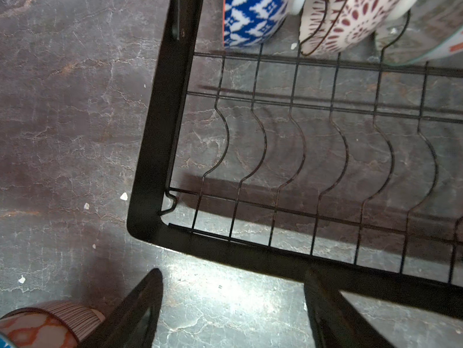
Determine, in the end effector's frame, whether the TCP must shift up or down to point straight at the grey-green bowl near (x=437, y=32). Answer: up
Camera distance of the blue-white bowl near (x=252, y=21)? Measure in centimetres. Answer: 13.7 cm
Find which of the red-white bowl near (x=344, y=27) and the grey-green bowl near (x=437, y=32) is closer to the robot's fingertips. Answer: the red-white bowl
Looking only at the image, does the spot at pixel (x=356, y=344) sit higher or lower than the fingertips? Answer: lower
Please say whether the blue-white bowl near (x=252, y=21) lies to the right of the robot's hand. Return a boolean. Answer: true
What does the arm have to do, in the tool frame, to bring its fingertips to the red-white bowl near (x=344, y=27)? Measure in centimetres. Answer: right: 7.5 cm, up: 10.7 cm, forward: 8.7 cm
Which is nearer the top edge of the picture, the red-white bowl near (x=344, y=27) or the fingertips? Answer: the red-white bowl near (x=344, y=27)
